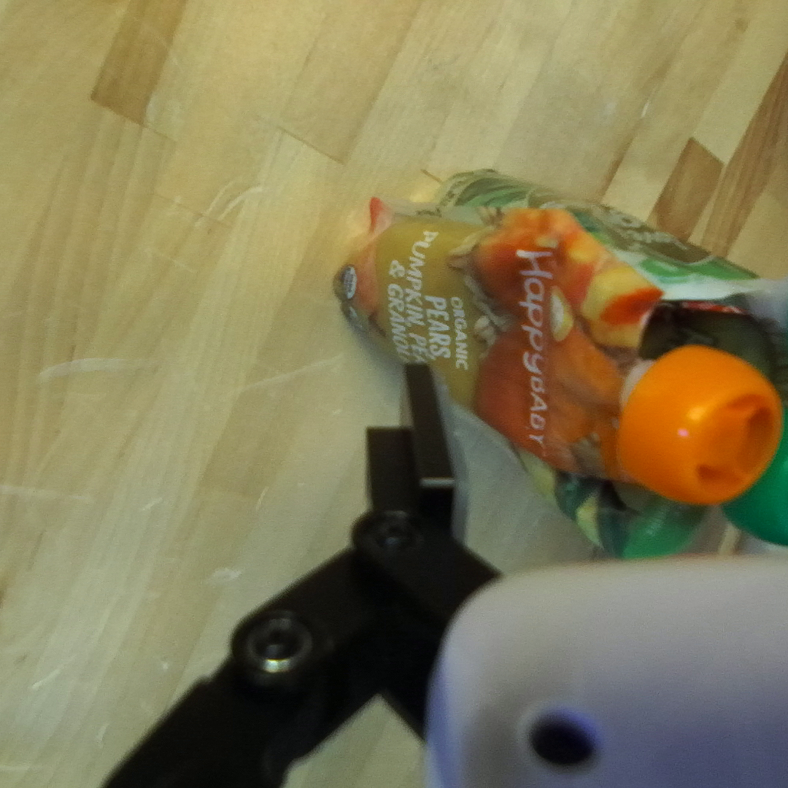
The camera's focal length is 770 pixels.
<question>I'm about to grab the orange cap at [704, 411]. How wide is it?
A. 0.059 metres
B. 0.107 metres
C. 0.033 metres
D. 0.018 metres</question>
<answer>C</answer>
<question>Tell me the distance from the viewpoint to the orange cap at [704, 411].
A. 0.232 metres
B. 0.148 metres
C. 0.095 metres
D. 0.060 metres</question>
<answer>B</answer>
